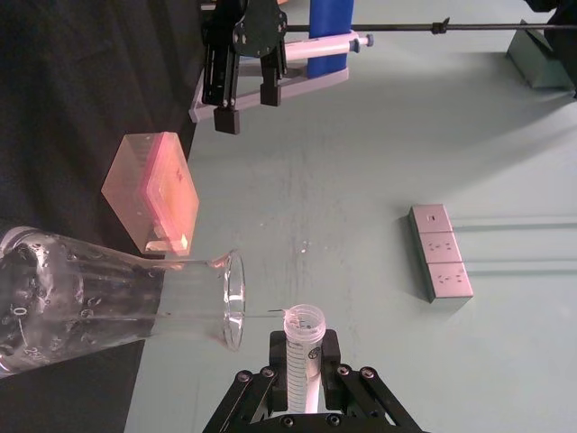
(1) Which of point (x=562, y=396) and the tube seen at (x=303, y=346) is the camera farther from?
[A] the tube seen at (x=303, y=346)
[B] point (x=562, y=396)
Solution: [B]
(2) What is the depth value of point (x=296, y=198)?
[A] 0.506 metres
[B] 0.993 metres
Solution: [B]
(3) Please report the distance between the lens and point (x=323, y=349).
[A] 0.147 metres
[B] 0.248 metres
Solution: [A]
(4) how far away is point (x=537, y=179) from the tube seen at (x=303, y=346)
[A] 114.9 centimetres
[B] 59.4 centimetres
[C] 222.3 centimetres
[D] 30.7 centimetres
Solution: [A]
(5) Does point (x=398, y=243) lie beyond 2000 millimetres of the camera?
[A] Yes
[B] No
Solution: [B]
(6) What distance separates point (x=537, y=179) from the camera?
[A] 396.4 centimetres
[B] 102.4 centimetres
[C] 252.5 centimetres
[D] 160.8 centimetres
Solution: [B]
